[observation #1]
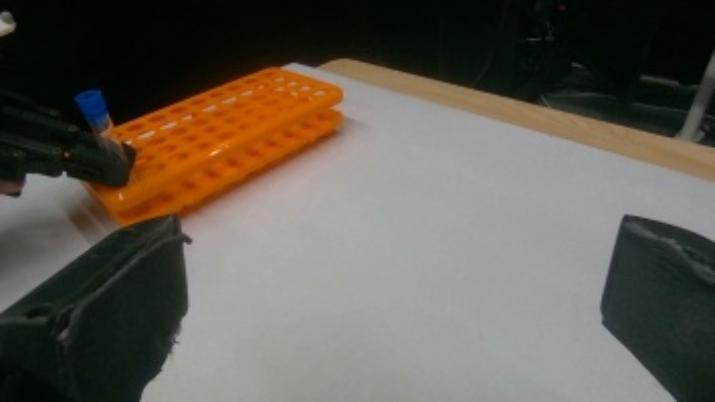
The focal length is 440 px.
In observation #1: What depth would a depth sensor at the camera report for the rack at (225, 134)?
0.390 m
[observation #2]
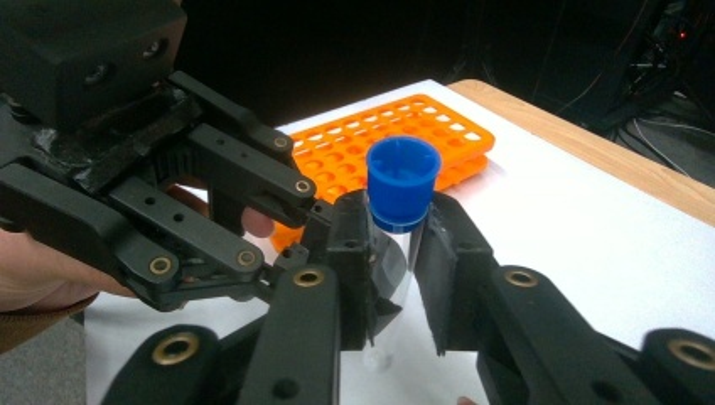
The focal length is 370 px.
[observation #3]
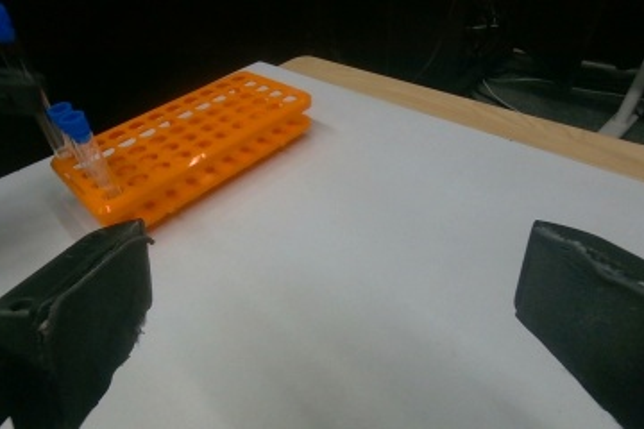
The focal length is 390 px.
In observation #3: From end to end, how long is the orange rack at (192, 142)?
0.239 m
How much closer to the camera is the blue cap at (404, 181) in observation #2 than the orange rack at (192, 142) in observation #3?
0.296 m
